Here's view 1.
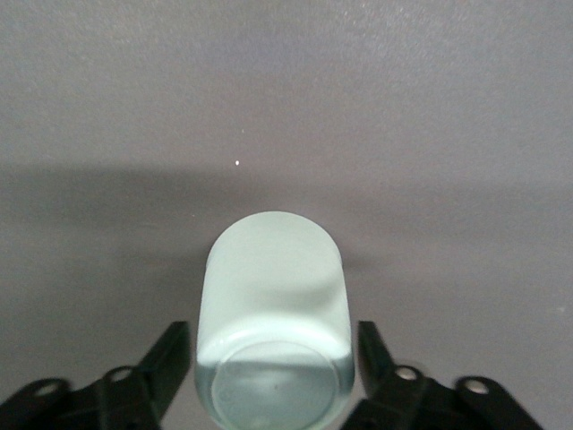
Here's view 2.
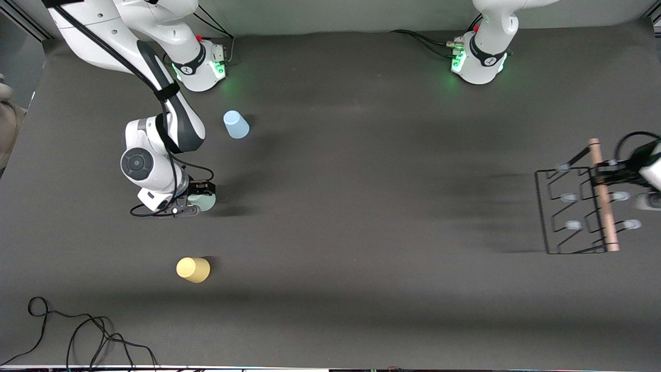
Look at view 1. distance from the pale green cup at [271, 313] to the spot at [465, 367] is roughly 17.7 cm
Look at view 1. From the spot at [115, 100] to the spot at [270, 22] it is 8.2 cm.
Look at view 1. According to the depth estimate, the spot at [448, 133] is 18.0 cm from the camera.
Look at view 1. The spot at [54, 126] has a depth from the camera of 16.7 cm.
